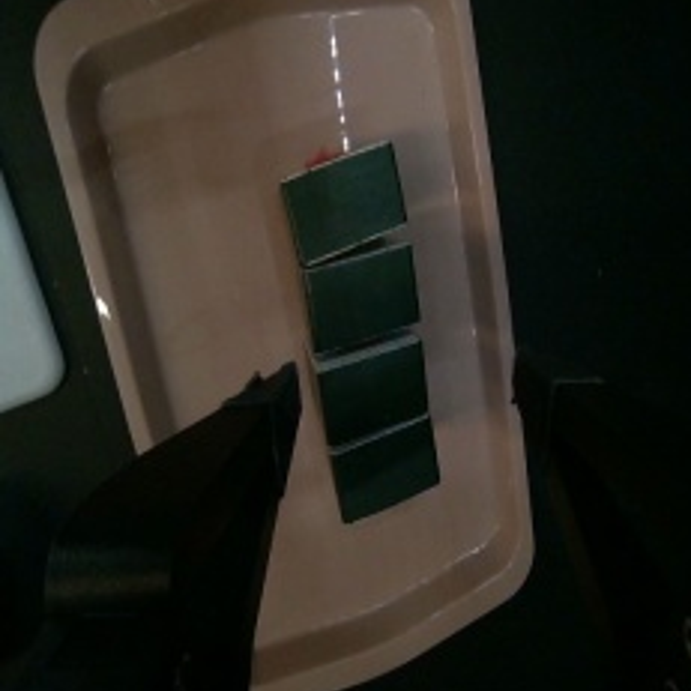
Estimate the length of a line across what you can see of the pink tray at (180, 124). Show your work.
Actual size ~ 15.5 cm
Edges: (114, 362), (501, 258)
Apparent size = sqrt((501 - 114)**2 + (362 - 258)**2) = 401 px
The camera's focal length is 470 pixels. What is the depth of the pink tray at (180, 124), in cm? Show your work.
Distance from the camera = focal length * actual size / apparent size = 470 * 15.5 / 401 = 18.2 cm
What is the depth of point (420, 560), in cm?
21.7
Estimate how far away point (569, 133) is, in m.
0.20
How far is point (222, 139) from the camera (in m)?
0.17
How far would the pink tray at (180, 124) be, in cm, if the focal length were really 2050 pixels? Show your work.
Distance from the camera = focal length * actual size / apparent size = 2050 * 15.5 / 401 = 79.2 cm
